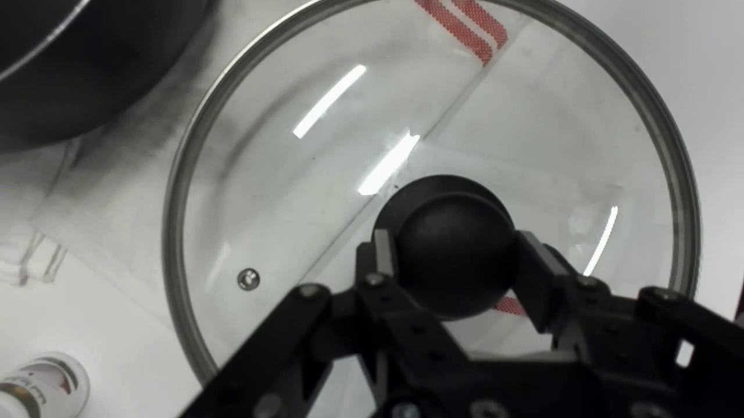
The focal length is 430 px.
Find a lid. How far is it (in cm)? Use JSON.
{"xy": [383, 93], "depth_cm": 26.5}
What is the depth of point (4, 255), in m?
0.253
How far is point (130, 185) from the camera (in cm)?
25.7
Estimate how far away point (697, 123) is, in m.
0.285
